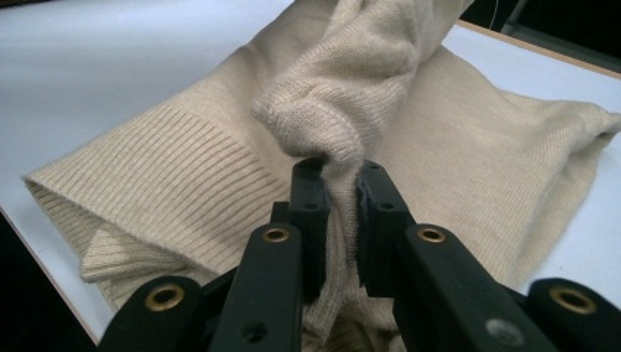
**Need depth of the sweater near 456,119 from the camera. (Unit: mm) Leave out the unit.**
237

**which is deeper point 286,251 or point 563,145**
point 563,145

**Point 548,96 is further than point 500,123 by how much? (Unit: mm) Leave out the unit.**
75

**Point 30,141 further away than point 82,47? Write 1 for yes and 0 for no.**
0

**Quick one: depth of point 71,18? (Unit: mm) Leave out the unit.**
316

